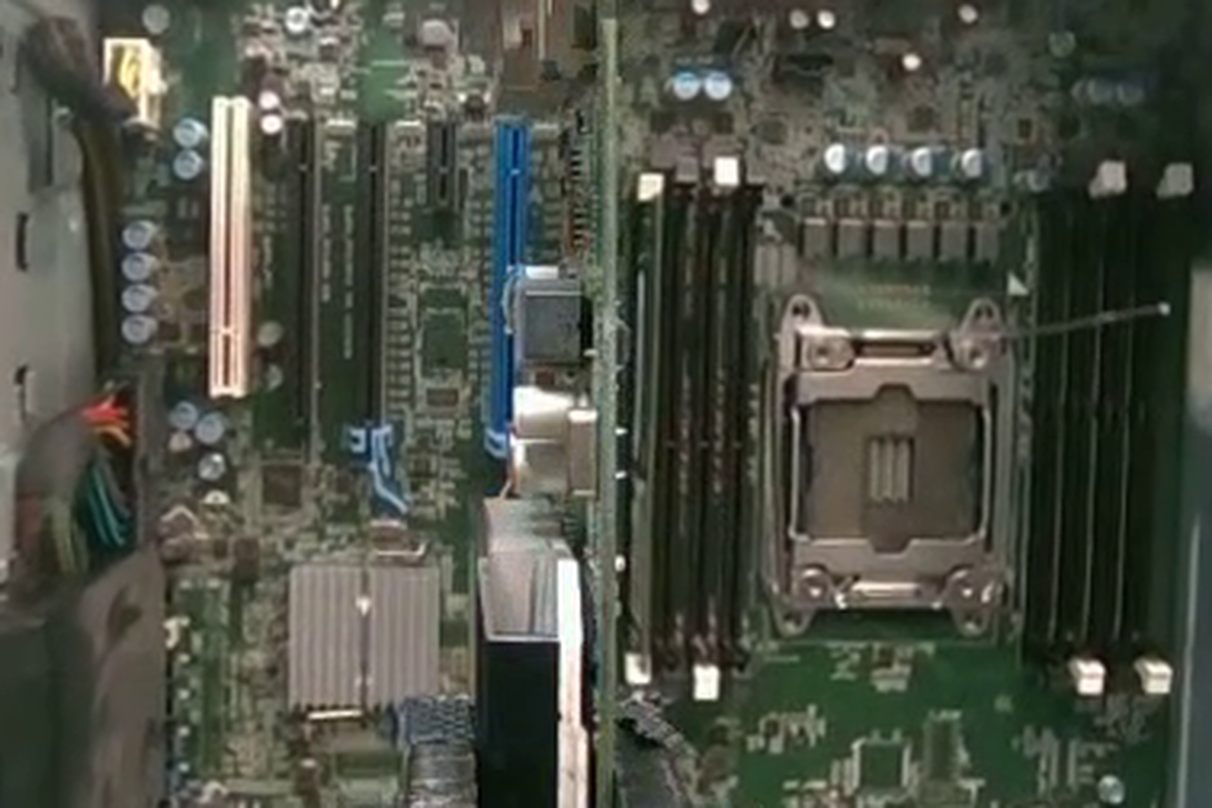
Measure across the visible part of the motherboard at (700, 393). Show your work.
Physical span ≈ 31.2 cm
Endpoints: (139, 385), (1178, 401)
Apparent span = √((1178 - 139)² + (401 - 385)²) = 1039 px
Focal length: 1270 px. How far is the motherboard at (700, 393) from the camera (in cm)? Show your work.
Distance = focal length · physical span / apparent span = 1270 · 31.2 / 1039 = 38.1 cm
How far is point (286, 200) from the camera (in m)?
0.373
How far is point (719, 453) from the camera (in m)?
0.377
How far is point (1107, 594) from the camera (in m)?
0.382
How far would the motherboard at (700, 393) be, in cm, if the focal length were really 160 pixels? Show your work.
Distance = focal length · physical span / apparent span = 160 · 31.2 / 1039 = 4.8 cm
